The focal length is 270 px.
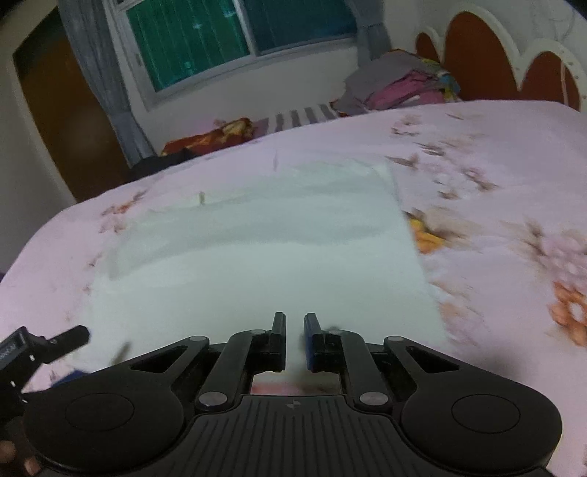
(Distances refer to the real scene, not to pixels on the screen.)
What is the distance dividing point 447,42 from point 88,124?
8.471 feet

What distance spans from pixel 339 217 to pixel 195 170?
13.91 inches

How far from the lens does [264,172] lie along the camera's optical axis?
1.335 ft

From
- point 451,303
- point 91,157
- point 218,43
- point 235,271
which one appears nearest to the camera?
point 451,303

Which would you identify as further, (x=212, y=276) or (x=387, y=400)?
(x=212, y=276)

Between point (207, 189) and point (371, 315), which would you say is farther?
point (207, 189)

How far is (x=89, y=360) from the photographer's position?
0.693 ft

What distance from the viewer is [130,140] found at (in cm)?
163.4

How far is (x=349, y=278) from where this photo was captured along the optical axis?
0.218 m

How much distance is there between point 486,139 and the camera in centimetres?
33.6

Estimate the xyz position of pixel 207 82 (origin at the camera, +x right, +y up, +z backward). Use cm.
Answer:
(-60.3, 120.8, -158.6)

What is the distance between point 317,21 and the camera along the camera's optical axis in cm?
135.8

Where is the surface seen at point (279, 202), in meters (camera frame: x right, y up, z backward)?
(-0.017, 0.062, -0.331)

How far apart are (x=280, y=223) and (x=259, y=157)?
0.217 metres

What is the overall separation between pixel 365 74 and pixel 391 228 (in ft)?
4.879

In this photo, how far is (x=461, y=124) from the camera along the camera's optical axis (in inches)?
15.48

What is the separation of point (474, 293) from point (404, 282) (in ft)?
0.194

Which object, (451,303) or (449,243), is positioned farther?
(449,243)

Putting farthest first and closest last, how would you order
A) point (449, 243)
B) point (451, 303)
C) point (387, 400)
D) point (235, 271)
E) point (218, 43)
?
point (218, 43) > point (235, 271) > point (449, 243) > point (451, 303) > point (387, 400)

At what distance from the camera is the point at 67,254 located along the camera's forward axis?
1.353 ft

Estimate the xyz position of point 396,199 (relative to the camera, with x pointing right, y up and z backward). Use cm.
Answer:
(11.3, 5.9, -28.0)

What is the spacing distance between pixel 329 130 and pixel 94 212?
557 mm

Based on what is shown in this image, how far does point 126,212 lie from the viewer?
45.0 centimetres
